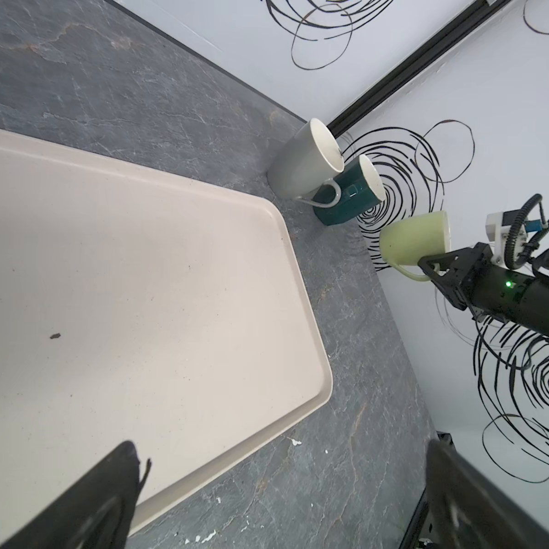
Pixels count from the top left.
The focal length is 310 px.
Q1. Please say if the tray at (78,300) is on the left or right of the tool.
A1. left

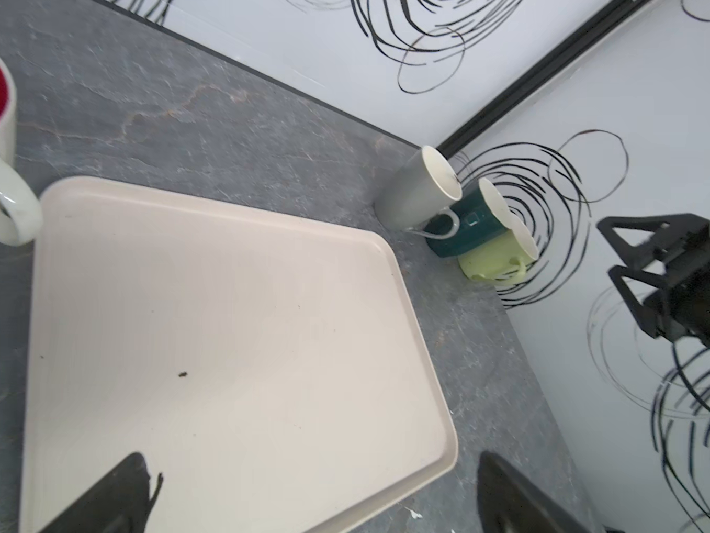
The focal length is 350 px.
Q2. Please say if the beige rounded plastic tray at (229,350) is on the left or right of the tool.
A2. left

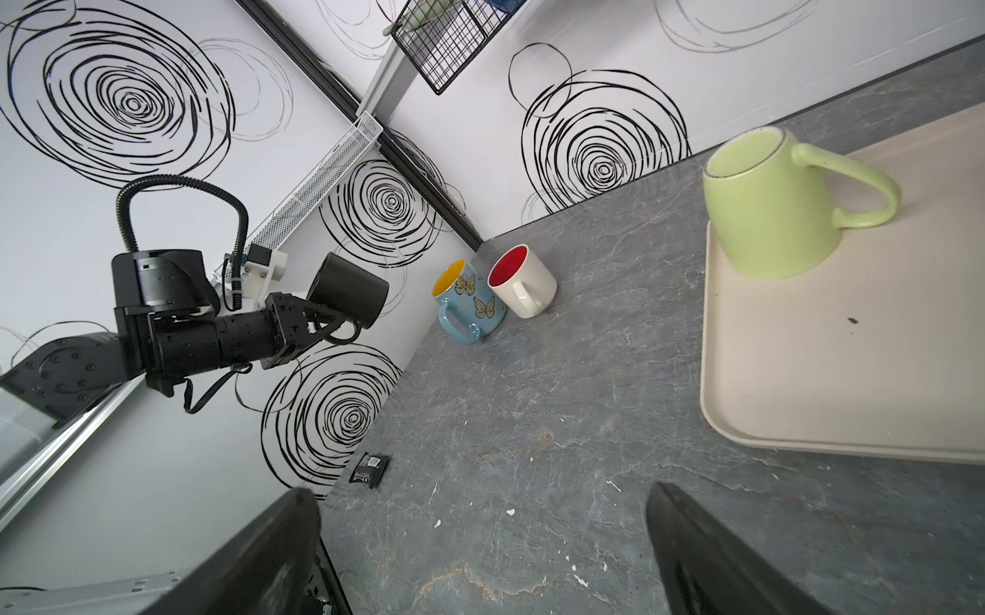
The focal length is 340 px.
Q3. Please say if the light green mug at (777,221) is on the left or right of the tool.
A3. right

